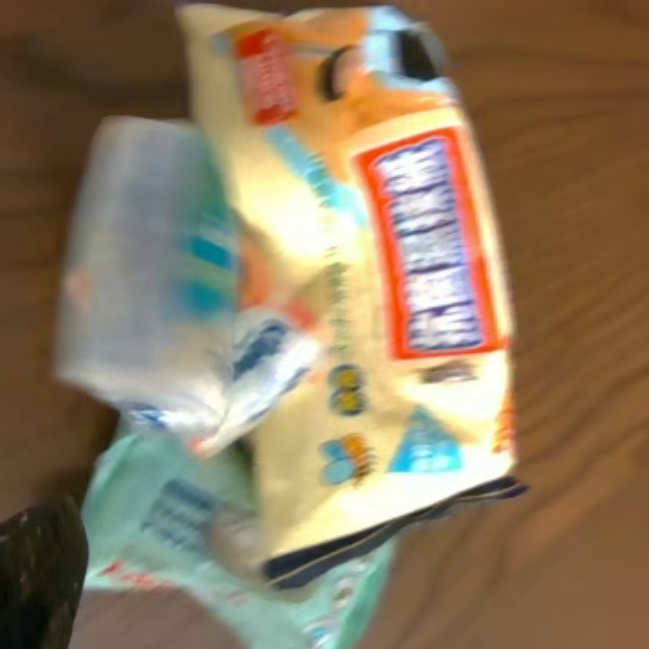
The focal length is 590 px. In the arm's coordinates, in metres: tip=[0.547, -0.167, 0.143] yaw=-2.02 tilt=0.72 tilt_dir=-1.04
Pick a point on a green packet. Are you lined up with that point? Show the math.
Green packet: pixel (175, 523)
Going straight down, the gripper lands at: (225, 473)
Error right in the image ≈ -0.015 m
Error up in the image ≈ -0.015 m
Image right, in the arm's axes = (cos(yaw), sin(yaw)) = (cos(-2.02), sin(-2.02)) = (-0.434, -0.901)
Image up, in the arm's axes = (-sin(yaw), cos(yaw)) = (0.901, -0.434)
Move = error right * image right + error up * image up = -0.015 * (-0.434, -0.901) + (-0.015) * (0.901, -0.434) = (-0.007, 0.020) m
Target = tip + move = (0.547, -0.167) + (-0.007, 0.020) = (0.540, -0.147) m
Distance to move = sqrt((-0.007)^2 + 0.020^2) = 0.021 m
Lined up (within 0.02 m)? 0.021 >= 0.02, so no
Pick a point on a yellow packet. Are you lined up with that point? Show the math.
Yellow packet: pixel (375, 271)
Going straight down, the gripper lands at: (225, 473)
Error right in the image ≈ 0.052 m
Error up in the image ≈ 0.073 m
Image right, in the arm's axes = (cos(yaw), sin(yaw)) = (cos(-2.02), sin(-2.02)) = (-0.434, -0.901)
Image up, in the arm's axes = (-sin(yaw), cos(yaw)) = (0.901, -0.434)
Move = error right * image right + error up * image up = 0.052 * (-0.434, -0.901) + 0.073 * (0.901, -0.434) = (0.043, -0.079) m
Target = tip + move = (0.547, -0.167) + (0.043, -0.079) = (0.590, -0.246) m
Distance to move = sqrt(0.043^2 + (-0.079)^2) = 0.090 m
Lined up (within 0.02 m)? 0.090 >= 0.02, so no
